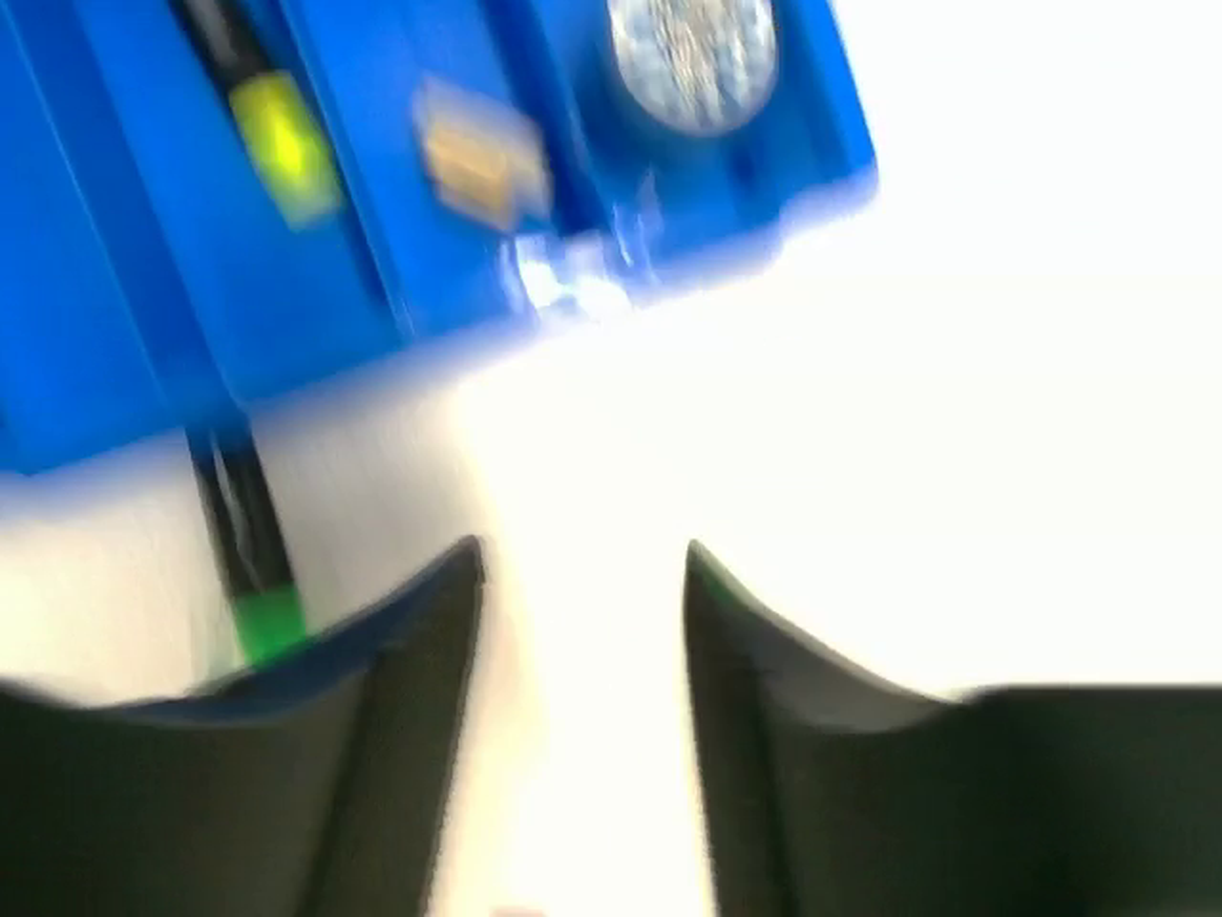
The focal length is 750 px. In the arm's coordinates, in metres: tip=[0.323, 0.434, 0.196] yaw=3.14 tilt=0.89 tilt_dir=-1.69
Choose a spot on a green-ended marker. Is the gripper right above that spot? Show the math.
Green-ended marker: at (256, 572)
Going straight down, the gripper lands at: (541, 503)
Gap right in the picture ≈ -0.114 m
Gap up in the picture ≈ -0.026 m
Picture right, in the arm's axes = (cos(yaw), sin(yaw)) = (cos(3.14), sin(3.14)) = (-1.000, 0.002)
Picture up, in the arm's axes = (-sin(yaw), cos(yaw)) = (-0.002, -1.000)
Move = gap right × picture right + gap up × picture up = -0.114 × (-1.000, 0.002) + (-0.026) × (-0.002, -1.000) = (0.114, 0.026) m
Target = tip + move = (0.323, 0.434) + (0.114, 0.026) = (0.437, 0.460) m
Distance to move = √(0.114² + 0.026²) = 0.117 m
Lined up (within 0.02 m)? 0.117 ≥ 0.02, so no
